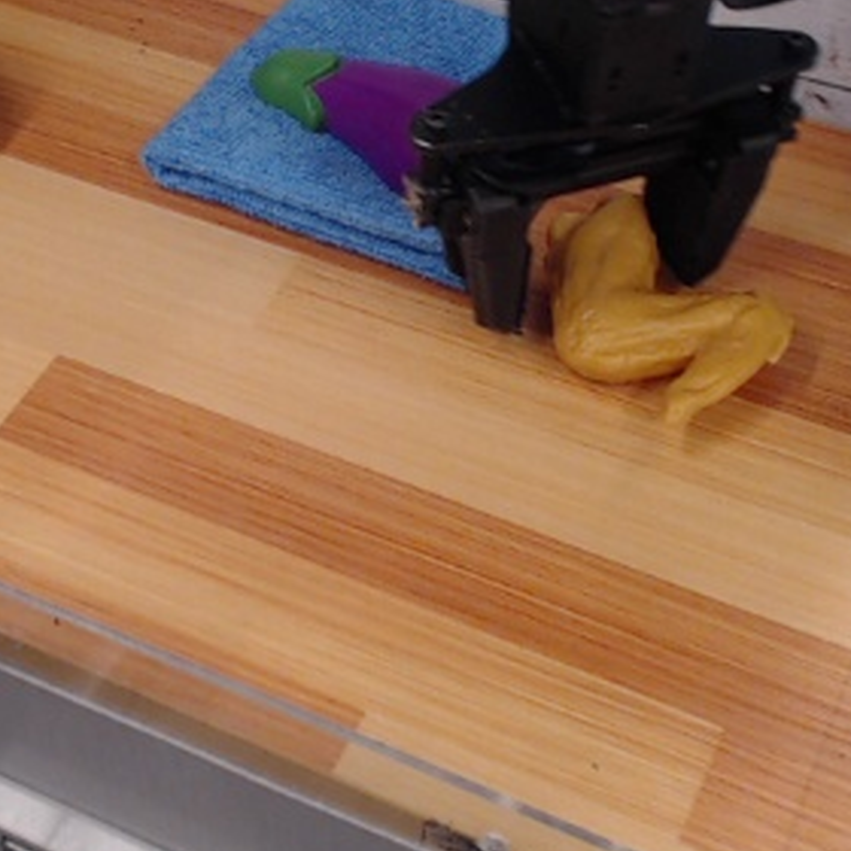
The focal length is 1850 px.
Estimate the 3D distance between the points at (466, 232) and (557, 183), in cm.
2.6
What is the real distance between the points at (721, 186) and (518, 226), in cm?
5.6
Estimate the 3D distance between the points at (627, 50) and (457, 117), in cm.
4.2
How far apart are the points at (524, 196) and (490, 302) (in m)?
0.034
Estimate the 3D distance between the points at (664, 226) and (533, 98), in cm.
7.9
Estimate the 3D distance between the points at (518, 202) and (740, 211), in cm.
6.6
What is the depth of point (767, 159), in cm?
44.9
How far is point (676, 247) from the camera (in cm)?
48.6
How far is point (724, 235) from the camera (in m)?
0.468
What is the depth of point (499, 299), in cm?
45.5
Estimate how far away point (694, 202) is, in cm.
47.0
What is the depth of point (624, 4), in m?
0.398
